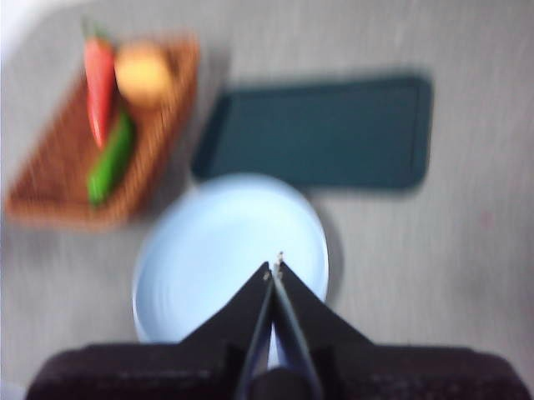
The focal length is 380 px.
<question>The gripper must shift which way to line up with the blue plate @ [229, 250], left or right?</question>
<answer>left</answer>
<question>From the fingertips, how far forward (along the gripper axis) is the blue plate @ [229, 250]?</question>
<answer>0.238m</answer>
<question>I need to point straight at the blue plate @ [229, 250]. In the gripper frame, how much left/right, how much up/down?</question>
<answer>left 0.046m; down 0.124m</answer>
